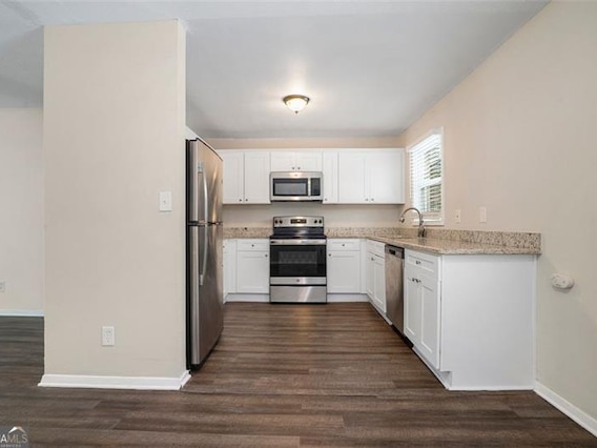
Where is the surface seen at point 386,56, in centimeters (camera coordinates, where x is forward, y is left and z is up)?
(238, -71, 135)

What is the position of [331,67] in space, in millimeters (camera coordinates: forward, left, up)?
(2546, -288, 1347)

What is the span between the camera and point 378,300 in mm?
3488

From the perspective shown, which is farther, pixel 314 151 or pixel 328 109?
pixel 314 151

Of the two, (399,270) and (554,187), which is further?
(399,270)

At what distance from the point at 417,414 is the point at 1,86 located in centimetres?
454

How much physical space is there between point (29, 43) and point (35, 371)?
7.95ft

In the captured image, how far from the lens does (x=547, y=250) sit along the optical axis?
1.80 meters

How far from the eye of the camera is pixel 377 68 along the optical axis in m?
2.57

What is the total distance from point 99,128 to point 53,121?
0.33 meters

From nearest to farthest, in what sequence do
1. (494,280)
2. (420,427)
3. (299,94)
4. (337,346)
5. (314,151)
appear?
(420,427) < (494,280) < (337,346) < (299,94) < (314,151)

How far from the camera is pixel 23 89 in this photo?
3008 mm

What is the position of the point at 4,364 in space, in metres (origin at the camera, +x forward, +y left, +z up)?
(2.25, 2.23, -1.06)

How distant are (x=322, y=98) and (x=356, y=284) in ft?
8.05

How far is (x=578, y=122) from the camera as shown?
158cm

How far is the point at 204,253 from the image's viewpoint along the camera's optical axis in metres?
2.25

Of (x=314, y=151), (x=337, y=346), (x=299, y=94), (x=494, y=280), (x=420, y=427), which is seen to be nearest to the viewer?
(x=420, y=427)

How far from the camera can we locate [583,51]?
5.09ft

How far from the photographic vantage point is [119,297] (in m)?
1.96

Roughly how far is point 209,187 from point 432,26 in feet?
6.49

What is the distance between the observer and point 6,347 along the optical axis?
255 cm

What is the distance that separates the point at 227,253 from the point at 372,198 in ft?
7.43
